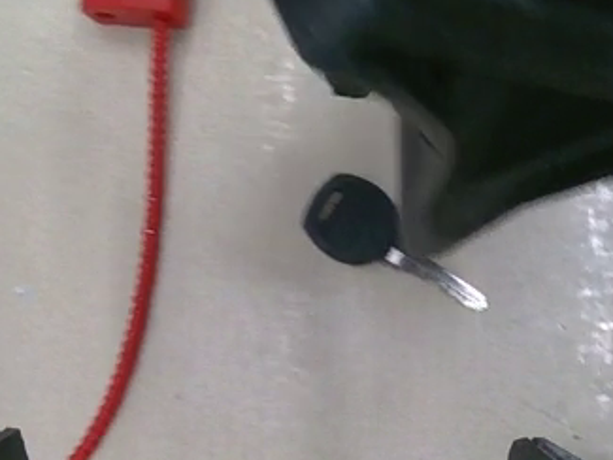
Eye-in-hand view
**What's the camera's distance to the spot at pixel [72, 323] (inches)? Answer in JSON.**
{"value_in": 10.2}

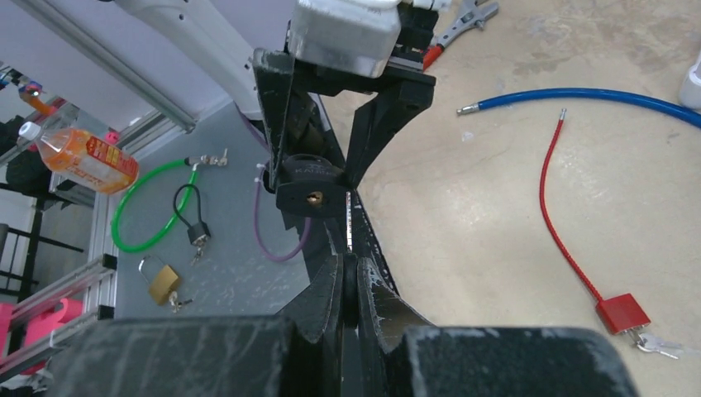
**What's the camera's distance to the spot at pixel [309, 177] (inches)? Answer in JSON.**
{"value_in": 10.2}

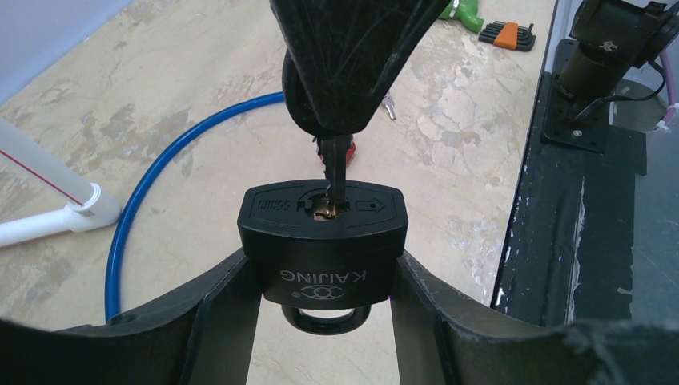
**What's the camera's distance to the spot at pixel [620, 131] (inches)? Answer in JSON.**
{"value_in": 16.1}

